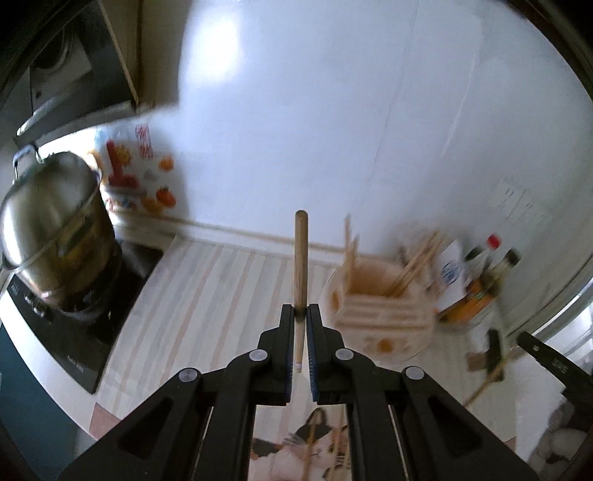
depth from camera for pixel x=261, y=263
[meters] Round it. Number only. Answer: 0.51
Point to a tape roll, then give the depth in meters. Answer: no tape roll in view
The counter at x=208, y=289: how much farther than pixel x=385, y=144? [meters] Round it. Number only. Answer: 0.13
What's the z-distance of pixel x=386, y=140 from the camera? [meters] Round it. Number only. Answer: 0.32
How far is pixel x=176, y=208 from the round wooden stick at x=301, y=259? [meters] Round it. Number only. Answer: 0.49
